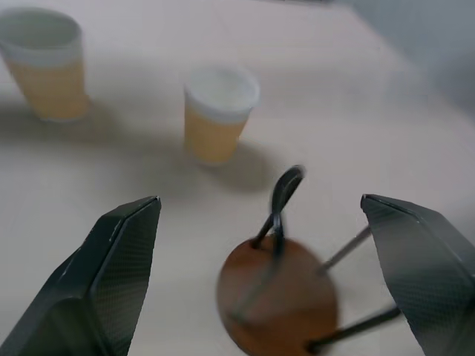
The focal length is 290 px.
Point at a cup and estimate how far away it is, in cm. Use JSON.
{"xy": [221, 94], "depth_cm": 26.6}
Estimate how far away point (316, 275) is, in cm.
25.9
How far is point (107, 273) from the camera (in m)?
0.063
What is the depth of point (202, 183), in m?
0.299
